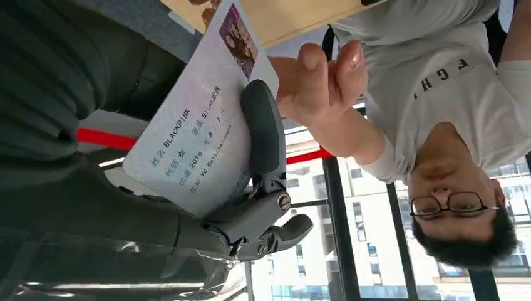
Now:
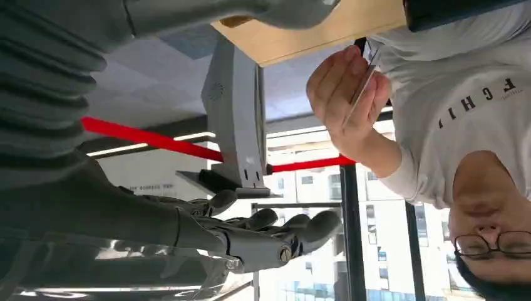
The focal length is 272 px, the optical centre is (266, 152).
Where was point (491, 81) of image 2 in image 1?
[447, 62]
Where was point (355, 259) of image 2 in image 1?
[346, 255]
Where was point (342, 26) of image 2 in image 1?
[307, 14]
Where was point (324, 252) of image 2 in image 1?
[315, 254]
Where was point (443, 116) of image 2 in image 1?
[410, 96]
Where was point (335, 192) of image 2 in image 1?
[321, 192]
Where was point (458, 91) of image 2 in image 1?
[421, 73]
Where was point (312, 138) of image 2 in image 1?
[294, 142]
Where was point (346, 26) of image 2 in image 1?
[311, 13]
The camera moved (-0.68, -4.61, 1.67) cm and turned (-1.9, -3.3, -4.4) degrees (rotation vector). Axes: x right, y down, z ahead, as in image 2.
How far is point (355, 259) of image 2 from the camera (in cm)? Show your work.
Same point in image 1: (346, 255)
Lens distortion: small
With the camera's turn undone = (346, 255) rotated by (1.9, 3.3, 4.4) degrees = (354, 253)
Shift in y = 253 - 259 = -6 px, too small to triangulate
Depth: about 312.1 cm
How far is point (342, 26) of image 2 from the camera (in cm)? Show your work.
Same point in image 1: (307, 14)
Lens distortion: small
With the camera's turn undone = (307, 14) rotated by (1.9, 3.3, 4.4) degrees = (335, 5)
Shift in y = 5 - 26 = -21 px
Pixels from centre = 5 - 152 = -147 px
Depth = (focal length * move down - pixels from centre * move ahead) / shift = (272 * (-4.61) - (-147) * 1.67) / (-21) = (-1253.92 - (-245.49)) / (-21) = -1008.43 / (-21) = 48.0 cm
